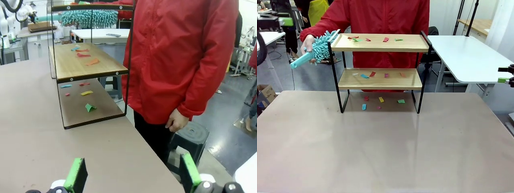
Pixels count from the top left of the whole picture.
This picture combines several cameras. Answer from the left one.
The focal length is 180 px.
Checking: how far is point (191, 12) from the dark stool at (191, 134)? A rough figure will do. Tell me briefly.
It comes to 89 centimeters.

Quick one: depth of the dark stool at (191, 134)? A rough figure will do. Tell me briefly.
About 116 centimeters from the camera.

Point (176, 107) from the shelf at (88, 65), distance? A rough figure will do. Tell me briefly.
I get 34 centimeters.

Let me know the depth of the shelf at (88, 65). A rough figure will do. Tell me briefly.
It's about 51 centimeters away.

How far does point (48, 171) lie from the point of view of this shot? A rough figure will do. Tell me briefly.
That's 36 centimeters.

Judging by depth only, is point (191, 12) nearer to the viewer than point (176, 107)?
Yes.

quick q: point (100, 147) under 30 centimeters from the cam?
No.

